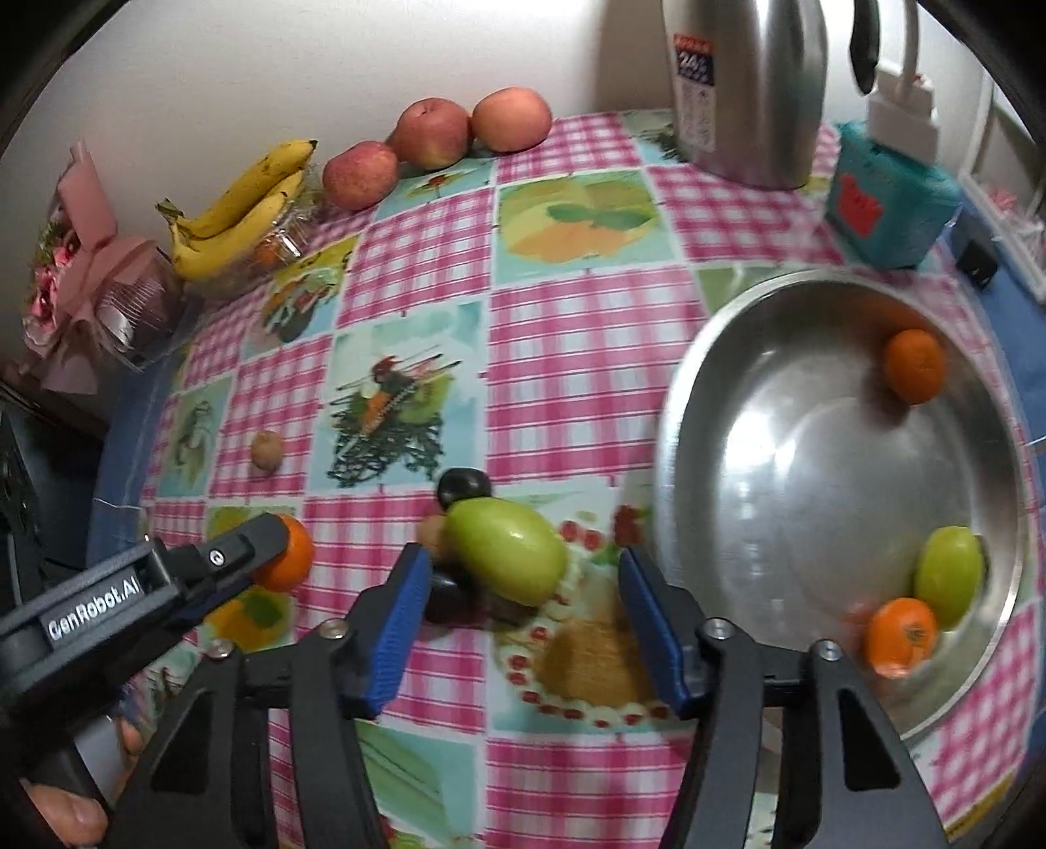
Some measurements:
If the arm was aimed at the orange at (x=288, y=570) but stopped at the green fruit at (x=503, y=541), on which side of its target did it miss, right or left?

Right.

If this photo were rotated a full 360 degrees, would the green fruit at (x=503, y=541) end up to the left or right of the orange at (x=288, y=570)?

Right.

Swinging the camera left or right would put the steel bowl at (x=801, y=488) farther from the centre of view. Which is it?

Left.

